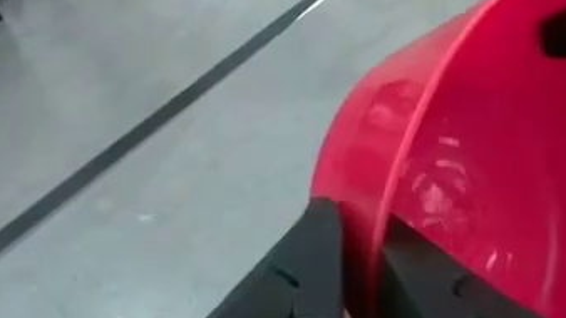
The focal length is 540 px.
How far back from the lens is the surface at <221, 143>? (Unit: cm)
The camera is 172.9cm from the surface at <221, 143>.
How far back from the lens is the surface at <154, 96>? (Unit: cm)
The camera is 193.1cm from the surface at <154, 96>.
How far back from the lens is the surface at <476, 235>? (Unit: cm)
The camera is 15.6cm from the surface at <476, 235>.
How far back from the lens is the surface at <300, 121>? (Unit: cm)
The camera is 173.4cm from the surface at <300, 121>.
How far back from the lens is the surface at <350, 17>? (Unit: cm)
The camera is 203.2cm from the surface at <350, 17>.
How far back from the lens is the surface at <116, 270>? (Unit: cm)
The camera is 148.3cm from the surface at <116, 270>.
